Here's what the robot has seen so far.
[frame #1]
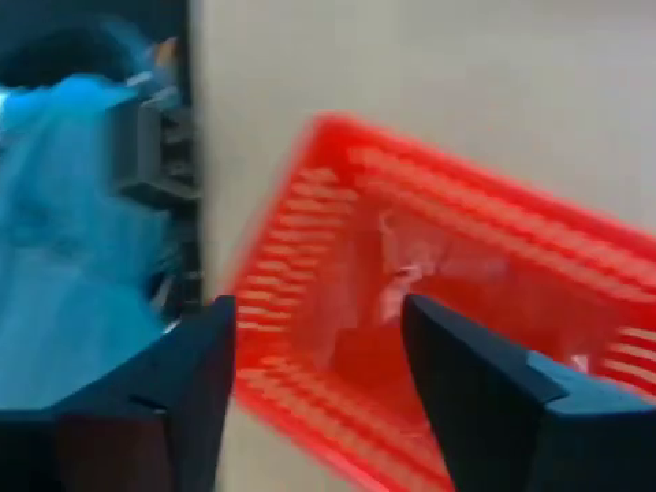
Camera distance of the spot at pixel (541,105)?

21.5 cm.

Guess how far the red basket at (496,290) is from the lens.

21.7 cm.

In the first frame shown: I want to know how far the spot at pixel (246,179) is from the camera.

25.5 cm.

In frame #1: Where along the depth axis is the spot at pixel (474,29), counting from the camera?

23.2 cm.

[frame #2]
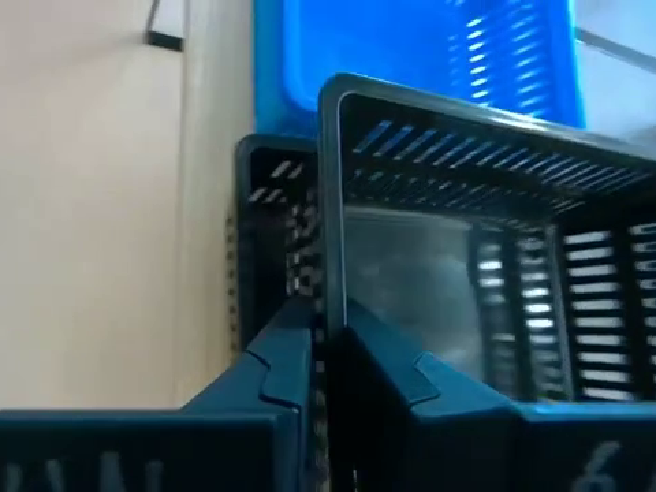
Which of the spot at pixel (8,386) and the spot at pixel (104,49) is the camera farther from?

The spot at pixel (104,49).

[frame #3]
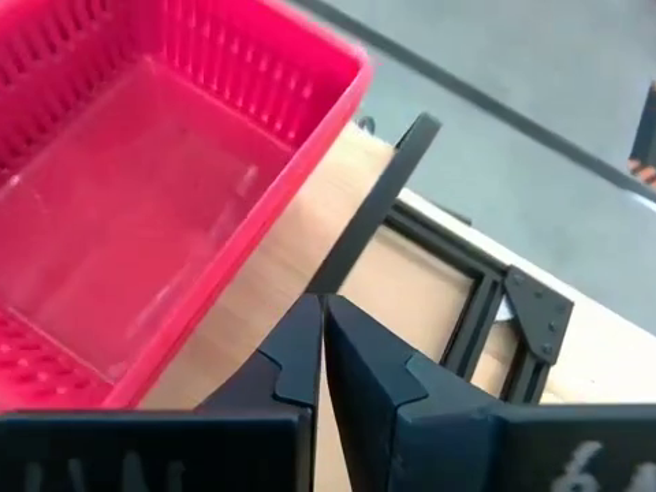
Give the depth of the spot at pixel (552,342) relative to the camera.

36.2 cm.

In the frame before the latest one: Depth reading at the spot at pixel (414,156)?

13.9 cm.

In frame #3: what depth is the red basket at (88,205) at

32.5 cm.

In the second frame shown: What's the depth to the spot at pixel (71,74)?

29.8 cm.

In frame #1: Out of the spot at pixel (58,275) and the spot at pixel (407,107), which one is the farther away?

The spot at pixel (58,275).

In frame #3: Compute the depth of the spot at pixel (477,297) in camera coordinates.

36.8 cm.

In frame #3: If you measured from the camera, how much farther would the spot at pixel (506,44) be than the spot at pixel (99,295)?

161.1 cm.

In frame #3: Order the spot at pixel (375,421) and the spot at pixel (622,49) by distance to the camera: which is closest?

The spot at pixel (375,421).

